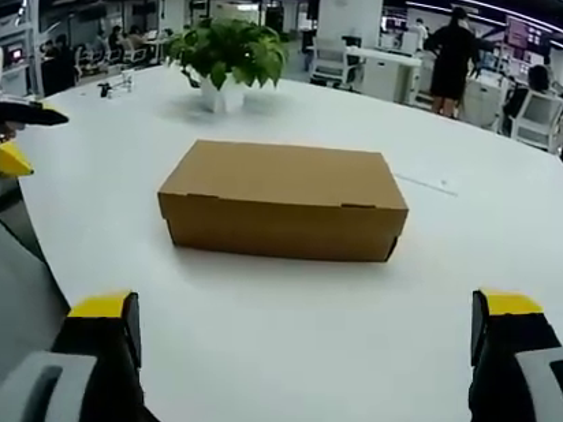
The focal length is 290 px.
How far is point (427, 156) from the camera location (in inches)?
25.04

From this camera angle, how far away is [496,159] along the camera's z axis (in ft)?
2.130

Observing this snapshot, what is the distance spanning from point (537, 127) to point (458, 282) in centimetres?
256.1

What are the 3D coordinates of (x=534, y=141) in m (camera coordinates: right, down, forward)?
(2.297, -0.541, 1.807)

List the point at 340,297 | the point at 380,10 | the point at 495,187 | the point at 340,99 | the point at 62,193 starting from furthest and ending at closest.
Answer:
the point at 380,10
the point at 340,99
the point at 495,187
the point at 62,193
the point at 340,297

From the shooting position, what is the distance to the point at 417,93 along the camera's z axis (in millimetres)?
2788

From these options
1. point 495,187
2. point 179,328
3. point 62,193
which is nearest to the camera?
point 179,328

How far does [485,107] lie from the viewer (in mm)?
2285

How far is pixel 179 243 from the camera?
1.232 ft

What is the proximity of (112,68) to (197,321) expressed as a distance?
6046 mm

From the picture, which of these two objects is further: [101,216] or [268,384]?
[101,216]

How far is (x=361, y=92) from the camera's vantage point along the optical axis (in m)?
3.088

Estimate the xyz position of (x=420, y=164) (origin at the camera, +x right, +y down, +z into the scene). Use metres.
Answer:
(0.317, -0.100, 0.599)

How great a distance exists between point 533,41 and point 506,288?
11.008 feet

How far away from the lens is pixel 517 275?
12.51 inches

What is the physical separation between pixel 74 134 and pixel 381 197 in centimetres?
87.5

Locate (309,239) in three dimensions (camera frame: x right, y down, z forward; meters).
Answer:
(0.033, 0.035, 0.346)

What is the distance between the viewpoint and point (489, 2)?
3647mm

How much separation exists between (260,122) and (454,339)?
701 mm

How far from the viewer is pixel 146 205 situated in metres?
0.449

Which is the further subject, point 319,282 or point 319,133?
point 319,133

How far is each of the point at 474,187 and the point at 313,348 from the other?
1.625ft

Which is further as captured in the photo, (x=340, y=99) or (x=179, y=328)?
(x=340, y=99)
